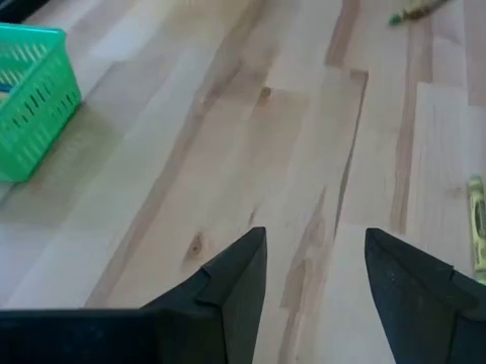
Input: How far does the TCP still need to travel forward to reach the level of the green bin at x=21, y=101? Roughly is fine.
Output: I'd say 12 cm.
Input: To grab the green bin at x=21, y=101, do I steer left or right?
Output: left
